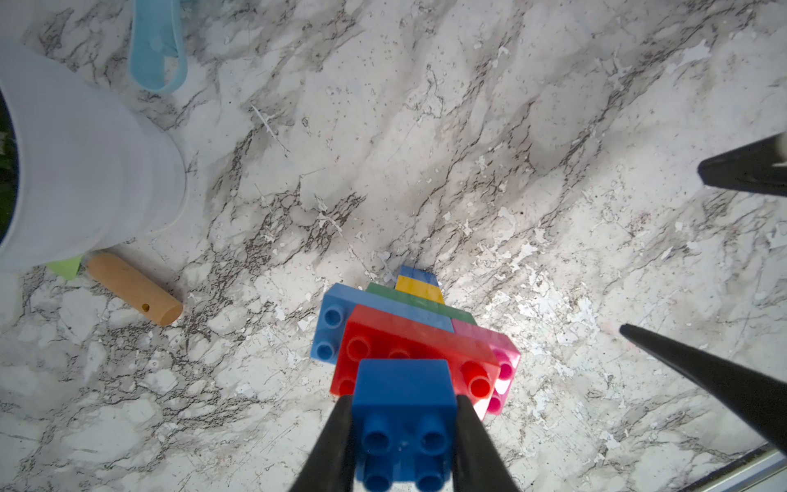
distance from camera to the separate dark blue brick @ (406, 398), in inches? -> About 2.9 inches.
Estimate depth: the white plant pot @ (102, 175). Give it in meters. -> Its depth is about 0.162 meters.
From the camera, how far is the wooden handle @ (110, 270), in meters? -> Roughly 0.234 meters.
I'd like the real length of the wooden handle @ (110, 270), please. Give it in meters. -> It comes to about 0.085 meters.
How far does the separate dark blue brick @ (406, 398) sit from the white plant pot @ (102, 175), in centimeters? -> Around 21.2 centimeters.
